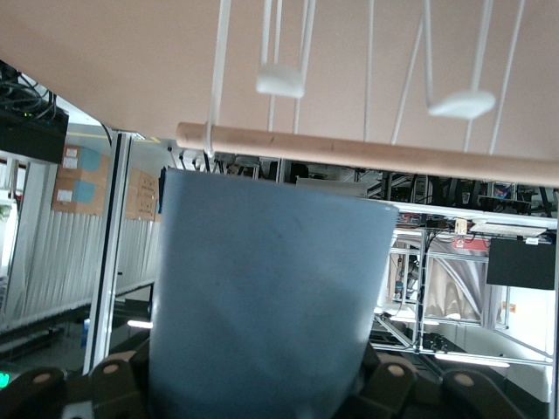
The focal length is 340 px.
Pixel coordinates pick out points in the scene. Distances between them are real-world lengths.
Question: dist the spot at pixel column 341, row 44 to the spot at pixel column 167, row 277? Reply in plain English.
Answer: About 37.0 cm, straight-line.

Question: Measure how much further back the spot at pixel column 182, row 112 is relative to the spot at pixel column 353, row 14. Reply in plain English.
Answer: That's about 33.9 cm.

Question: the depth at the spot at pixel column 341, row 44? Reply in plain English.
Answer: I'd estimate 38.2 cm.

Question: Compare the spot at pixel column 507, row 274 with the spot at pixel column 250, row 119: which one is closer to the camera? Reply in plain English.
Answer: The spot at pixel column 250, row 119 is closer to the camera.

